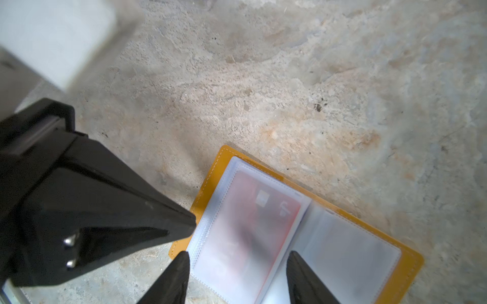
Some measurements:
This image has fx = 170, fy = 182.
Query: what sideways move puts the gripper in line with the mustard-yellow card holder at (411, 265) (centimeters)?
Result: Right by 12.0 centimeters.
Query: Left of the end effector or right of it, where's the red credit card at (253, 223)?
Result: Right.
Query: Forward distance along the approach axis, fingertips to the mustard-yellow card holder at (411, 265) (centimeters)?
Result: 1.1 centimeters.
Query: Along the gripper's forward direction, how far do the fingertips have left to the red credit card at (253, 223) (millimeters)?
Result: 37 millimeters.
